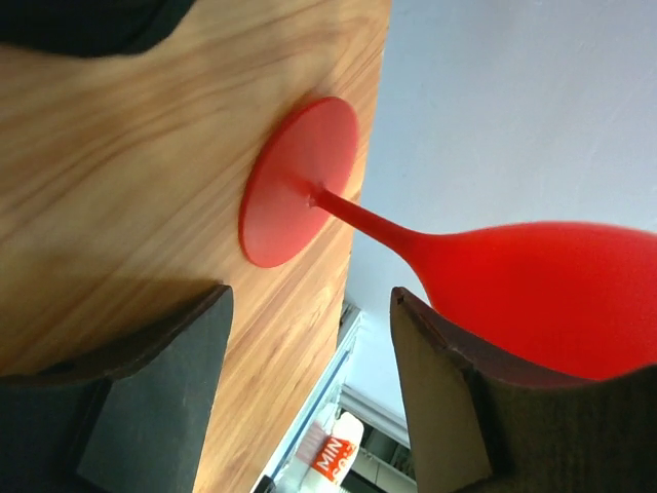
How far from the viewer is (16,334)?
0.260ft

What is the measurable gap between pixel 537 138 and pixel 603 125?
3.4 cm

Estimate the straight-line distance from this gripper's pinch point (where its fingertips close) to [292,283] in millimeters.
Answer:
75

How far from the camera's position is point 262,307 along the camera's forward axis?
0.198 meters

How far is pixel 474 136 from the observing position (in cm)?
26.2

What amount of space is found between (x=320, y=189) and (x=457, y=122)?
12.8 centimetres

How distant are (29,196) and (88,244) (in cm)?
1.8

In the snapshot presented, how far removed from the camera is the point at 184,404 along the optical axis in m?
0.103

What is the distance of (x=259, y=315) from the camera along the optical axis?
0.198 metres

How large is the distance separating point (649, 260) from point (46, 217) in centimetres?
16.2

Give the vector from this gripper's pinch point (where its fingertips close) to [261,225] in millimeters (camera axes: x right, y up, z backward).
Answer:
(-18, 27, -3)

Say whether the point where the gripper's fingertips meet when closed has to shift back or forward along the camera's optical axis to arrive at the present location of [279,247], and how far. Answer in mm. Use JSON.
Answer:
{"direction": "forward", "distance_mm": 27}

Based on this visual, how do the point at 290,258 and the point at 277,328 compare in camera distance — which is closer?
the point at 290,258

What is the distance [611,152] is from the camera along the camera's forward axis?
22.7 centimetres

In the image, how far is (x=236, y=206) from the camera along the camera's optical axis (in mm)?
135

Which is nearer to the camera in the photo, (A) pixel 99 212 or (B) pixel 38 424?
(B) pixel 38 424

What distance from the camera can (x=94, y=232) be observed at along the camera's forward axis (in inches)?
3.40

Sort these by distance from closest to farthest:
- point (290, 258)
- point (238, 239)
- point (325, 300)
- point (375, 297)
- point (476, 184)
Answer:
point (238, 239), point (290, 258), point (476, 184), point (325, 300), point (375, 297)

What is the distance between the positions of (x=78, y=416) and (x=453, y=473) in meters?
0.069

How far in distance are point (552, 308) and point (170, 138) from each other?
0.125 m

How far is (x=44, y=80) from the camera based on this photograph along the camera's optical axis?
64mm

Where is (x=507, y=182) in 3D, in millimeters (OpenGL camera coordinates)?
(125, 42, -274)

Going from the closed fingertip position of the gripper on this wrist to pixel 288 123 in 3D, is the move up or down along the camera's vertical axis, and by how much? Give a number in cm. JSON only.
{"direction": "up", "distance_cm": 6.1}

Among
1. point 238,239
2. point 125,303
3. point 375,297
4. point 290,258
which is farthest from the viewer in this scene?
point 375,297

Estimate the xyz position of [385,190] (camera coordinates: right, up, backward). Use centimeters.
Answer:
(5.0, 4.5, -33.5)

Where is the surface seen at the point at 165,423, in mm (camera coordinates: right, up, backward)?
(-37, -41, -91)

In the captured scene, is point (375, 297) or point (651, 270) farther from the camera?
point (375, 297)
